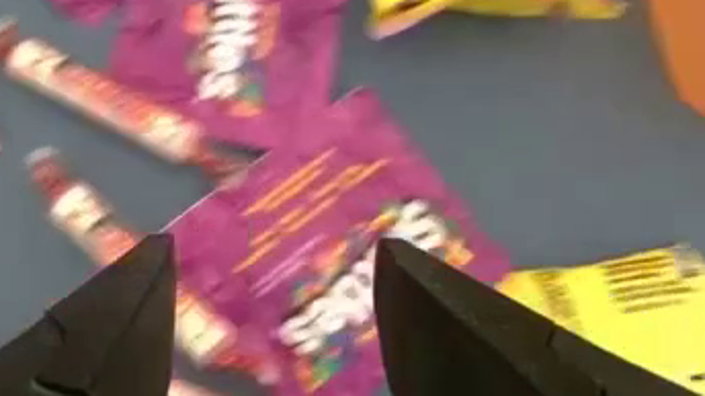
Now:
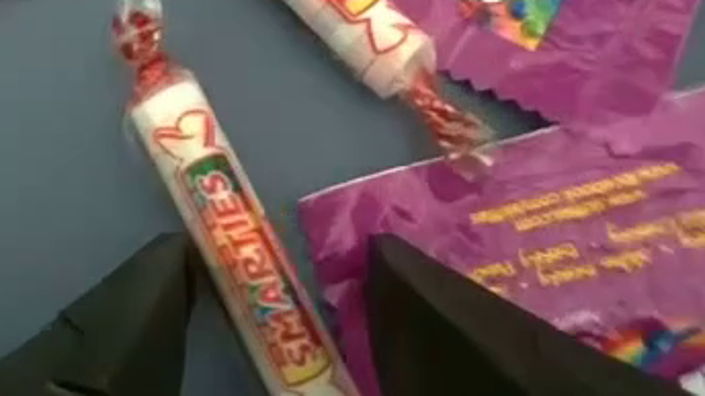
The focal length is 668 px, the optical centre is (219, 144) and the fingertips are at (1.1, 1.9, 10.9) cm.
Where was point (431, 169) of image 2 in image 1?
[216, 194]
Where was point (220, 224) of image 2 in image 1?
[114, 252]
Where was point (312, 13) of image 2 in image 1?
[128, 132]
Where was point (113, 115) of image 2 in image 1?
[39, 218]
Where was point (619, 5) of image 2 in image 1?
[294, 79]
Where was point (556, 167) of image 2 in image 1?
[277, 171]
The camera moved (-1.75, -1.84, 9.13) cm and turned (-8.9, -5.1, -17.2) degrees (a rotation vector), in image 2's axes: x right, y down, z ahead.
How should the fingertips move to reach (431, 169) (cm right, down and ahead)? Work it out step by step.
Match in image 1: (216, 194)
Lens distortion: small
Corrected for the turn = (216, 194) rotated by (8.9, 5.1, 17.2) degrees = (276, 97)
Shift in x = 276 − 431 = -155 px
Pixels from centre = 276 − 219 = 57 px
Depth = (focal length × move right − pixels from centre × move ahead) / shift = (668 × (-1.75) − 57 × 9.13) / (-155) = (-1169 − 520.41) / (-155) = -1689.41 / (-155) = 10.9 cm
Right of the camera = (x − centre x) × depth / focal length = (431 − 219) × 10.9 / 668 = 3.5 cm
Down from the camera = (y − centre y) × depth / focal length = (169 − 144) × 10.9 / 668 = 0.4 cm
Offset = (right, down, depth) − fingertips = (3.5, 0.4, 10.9) − (1.1, 1.9, 10.9) = (2.4, -1.5, 0.0) cm
If I closed now, would that point be between the fingertips? maybe
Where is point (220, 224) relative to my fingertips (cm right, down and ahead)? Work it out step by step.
Match in image 1: (114, 252)
Lens distortion: small
Corrected for the turn = (114, 252) rotated by (8.9, 5.1, 17.2) degrees = (163, 122)
Shift in y = 122 − 224 = -102 px
Pixels from centre = 122 − 144 = -22 px
Depth = (focal length × move down − pixels from centre × move ahead) / shift = (668 × (-1.84) − (-22) × 9.13) / (-102) = (-1229.12 − (-200.86)) / (-102) = -1028.26 / (-102) = 10.1 cm
Right of the camera = (x − centre x) × depth / focal length = (220 − 219) × 10.1 / 668 = 0.0 cm
Down from the camera = (y − centre y) × depth / focal length = (224 − 144) × 10.1 / 668 = 1.2 cm
Offset = (right, down, depth) − fingertips = (0.0, 1.2, 10.1) − (1.1, 1.9, 10.9) = (-1.1, -0.7, -0.8) cm
If I closed now, would that point be between the fingertips? yes
